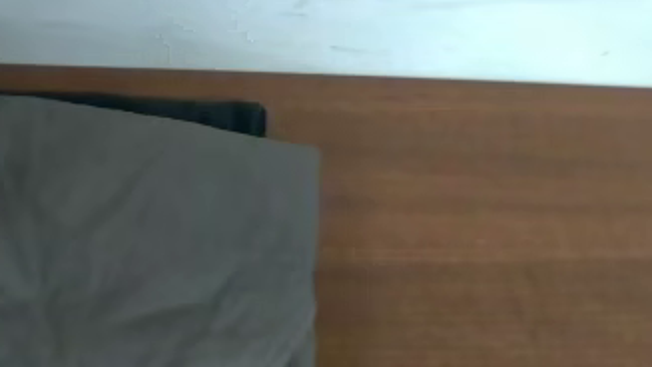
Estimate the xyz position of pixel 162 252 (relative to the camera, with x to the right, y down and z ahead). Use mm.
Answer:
(-74, 32, 304)

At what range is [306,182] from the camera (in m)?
0.35

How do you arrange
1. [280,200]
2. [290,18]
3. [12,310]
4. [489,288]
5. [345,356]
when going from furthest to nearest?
1. [290,18]
2. [489,288]
3. [345,356]
4. [280,200]
5. [12,310]

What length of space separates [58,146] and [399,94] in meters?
0.24

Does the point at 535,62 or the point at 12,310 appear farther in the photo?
the point at 535,62

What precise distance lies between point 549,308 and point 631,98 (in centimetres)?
20.0

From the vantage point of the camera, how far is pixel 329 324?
0.38 m

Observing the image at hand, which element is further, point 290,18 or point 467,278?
point 290,18

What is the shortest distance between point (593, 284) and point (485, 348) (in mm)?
89

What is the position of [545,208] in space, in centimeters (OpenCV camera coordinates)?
(15.0, 1.7, 43.1)

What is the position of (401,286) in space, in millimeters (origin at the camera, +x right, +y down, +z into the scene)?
(47, 63, 393)

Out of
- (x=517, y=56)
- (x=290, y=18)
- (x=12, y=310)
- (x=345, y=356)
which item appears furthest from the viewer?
(x=517, y=56)

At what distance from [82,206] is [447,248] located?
216 millimetres

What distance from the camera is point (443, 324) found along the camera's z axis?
0.38 m

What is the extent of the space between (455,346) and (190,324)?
166mm

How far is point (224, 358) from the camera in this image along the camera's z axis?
28.1 centimetres

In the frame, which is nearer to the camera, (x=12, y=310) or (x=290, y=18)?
(x=12, y=310)

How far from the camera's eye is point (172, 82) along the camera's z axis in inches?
18.10

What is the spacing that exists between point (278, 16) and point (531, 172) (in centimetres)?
20.2

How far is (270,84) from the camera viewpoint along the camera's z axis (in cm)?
46.5

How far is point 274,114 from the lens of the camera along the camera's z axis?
45.3 cm

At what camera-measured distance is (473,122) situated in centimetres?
46.4

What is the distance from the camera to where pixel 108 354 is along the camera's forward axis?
0.928ft
